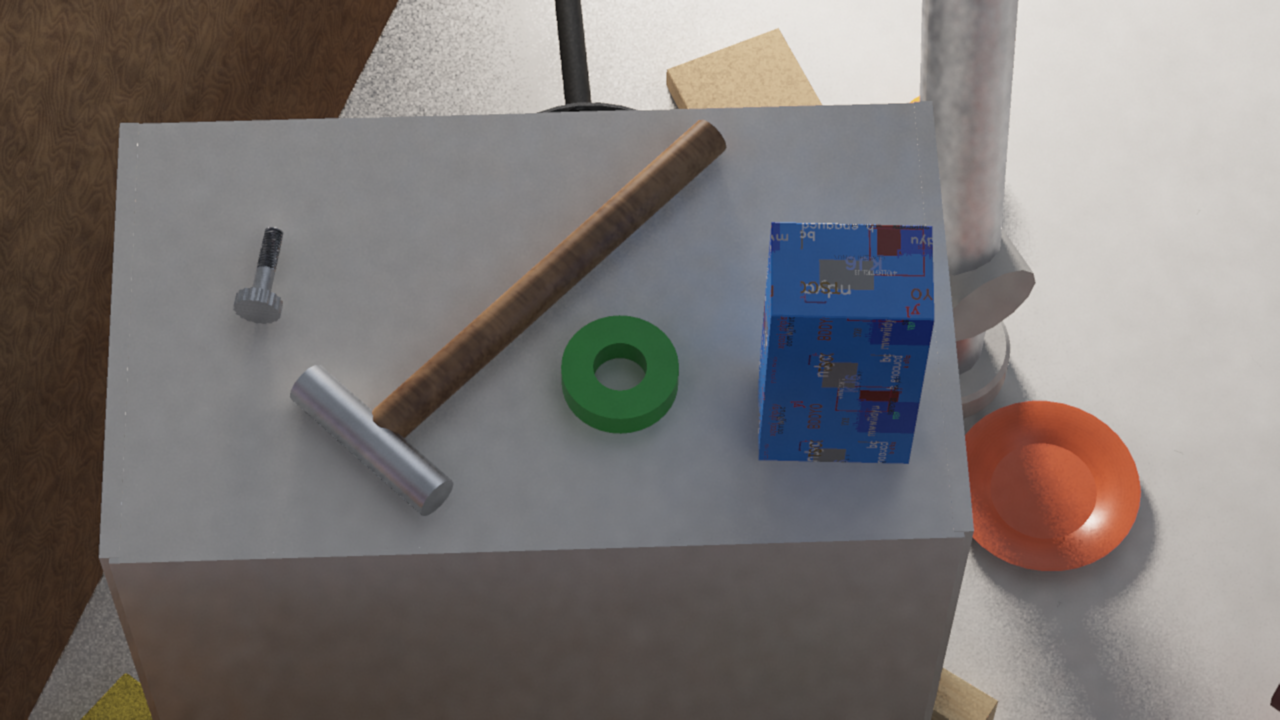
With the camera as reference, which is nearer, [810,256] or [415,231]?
[810,256]

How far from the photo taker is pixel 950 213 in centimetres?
231.3

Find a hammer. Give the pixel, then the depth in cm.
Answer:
[493,330], 189.9 cm

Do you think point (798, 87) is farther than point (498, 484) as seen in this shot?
Yes

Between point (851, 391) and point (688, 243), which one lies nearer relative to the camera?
point (851, 391)

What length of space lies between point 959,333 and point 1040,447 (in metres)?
0.159

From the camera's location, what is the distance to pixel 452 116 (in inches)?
78.76

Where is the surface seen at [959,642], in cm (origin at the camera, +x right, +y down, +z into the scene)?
(24.6, 21.8, 246.8)

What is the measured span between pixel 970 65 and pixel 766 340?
0.410 m

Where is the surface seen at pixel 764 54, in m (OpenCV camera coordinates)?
(0.105, -0.257, 2.698)

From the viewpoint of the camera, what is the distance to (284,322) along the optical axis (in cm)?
192.9

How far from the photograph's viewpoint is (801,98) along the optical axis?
8.783 ft

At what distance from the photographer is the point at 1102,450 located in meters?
2.536

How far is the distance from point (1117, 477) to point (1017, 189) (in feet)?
0.921

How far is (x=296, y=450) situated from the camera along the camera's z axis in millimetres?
1887

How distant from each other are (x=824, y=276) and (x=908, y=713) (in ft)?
1.488

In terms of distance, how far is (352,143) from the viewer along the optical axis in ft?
6.530

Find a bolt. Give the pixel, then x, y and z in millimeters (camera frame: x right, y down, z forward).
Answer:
[260,294], at (-226, -39, 1905)

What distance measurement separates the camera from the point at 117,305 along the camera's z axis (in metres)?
1.933
